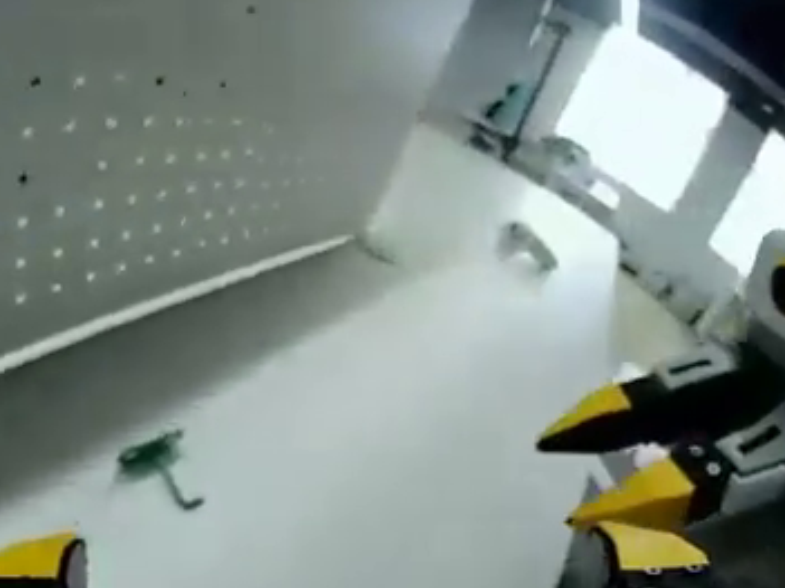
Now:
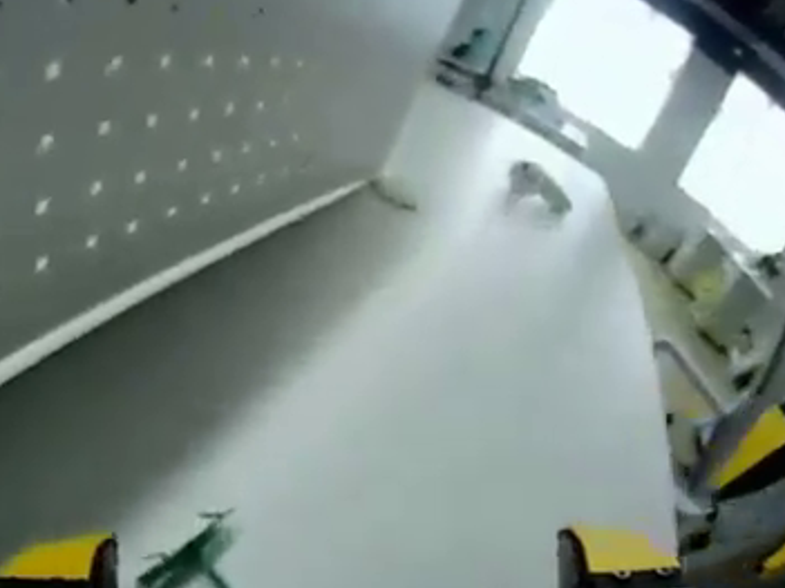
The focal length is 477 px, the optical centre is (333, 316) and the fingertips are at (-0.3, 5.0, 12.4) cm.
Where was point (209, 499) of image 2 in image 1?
[167, 426]
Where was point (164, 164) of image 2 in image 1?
[152, 220]
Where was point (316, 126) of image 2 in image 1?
[294, 194]
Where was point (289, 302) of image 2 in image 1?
[262, 326]
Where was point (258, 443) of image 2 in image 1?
[213, 407]
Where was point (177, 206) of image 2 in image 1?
[170, 252]
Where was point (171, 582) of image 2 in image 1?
[136, 474]
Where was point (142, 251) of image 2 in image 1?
[131, 284]
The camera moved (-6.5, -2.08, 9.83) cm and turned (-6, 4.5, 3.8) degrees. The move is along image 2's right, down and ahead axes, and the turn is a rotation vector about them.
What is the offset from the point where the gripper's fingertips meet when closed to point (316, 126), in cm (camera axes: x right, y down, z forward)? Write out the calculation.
Match in image 1: (294, 194)
Lens distortion: small
Corrected for the turn = (294, 194) rotated by (6, -4.5, -3.8) degrees = (244, 142)
Shift in x = 244 - 316 = -72 px
Pixels from centre = 244 - 333 = -89 px
Depth = (focal length * move right - pixels from centre * move ahead) / shift = (477 * (-6.5) - (-89) * 9.83) / (-72) = (-3100.5 - (-874.87)) / (-72) = -2225.63 / (-72) = 30.9 cm
Right of the camera: about -1.2 cm
Down from the camera: about -13.0 cm
Offset = (right, down, depth) - fingertips = (-1.2, -13.0, 30.9) - (-0.3, 5.0, 12.4) = (-0.9, -18.0, 18.5) cm
Would the fingertips close on that exact spot? no
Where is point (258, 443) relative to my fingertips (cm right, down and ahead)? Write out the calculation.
Match in image 1: (213, 407)
Lens distortion: small
Corrected for the turn = (213, 407) rotated by (6, -4.5, -3.8) degrees = (179, 367)
Shift in x = 179 - 258 = -79 px
Pixels from centre = 179 - 333 = -154 px
Depth = (focal length * move right - pixels from centre * move ahead) / shift = (477 * (-6.5) - (-154) * 9.83) / (-79) = (-3100.5 - (-1513.82)) / (-79) = -1586.68 / (-79) = 20.1 cm
Right of the camera: about -3.3 cm
Down from the camera: about 5.6 cm
Offset = (right, down, depth) - fingertips = (-3.3, 5.6, 20.1) - (-0.3, 5.0, 12.4) = (-3.0, 0.6, 7.7) cm
Would the fingertips close on that exact spot? no
